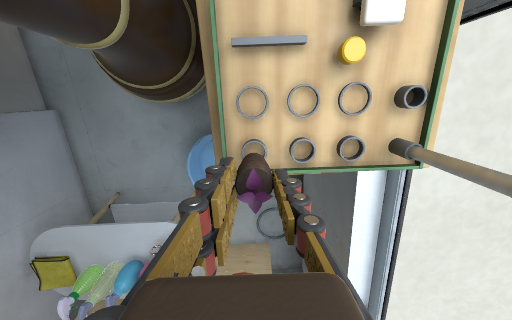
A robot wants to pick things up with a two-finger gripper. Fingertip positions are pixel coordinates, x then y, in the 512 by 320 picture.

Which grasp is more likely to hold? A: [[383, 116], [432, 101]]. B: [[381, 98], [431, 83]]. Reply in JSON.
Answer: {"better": "B", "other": "slips"}

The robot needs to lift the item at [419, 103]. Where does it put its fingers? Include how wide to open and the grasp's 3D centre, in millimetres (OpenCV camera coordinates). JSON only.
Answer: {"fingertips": [[402, 116], [411, 76]], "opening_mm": 51, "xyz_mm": [198, -83, 269]}

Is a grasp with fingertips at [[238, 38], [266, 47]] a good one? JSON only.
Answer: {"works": false, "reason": "too_narrow"}

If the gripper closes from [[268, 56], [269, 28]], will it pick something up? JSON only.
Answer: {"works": true}

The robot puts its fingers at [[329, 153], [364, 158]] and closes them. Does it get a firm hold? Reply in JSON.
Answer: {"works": true}

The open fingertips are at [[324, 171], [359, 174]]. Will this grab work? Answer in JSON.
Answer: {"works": false, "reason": "misses"}

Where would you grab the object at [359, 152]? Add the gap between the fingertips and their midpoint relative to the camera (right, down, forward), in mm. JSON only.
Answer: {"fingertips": [[331, 142], [368, 148]], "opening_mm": 56, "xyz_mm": [134, -20, 290]}

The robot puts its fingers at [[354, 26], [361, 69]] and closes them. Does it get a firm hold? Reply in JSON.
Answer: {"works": false, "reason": "blocked"}

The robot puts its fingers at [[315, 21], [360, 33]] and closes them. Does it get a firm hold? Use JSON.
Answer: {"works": false, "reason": "slips"}

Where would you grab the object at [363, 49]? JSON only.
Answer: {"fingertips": [[341, 32], [352, 73]]}

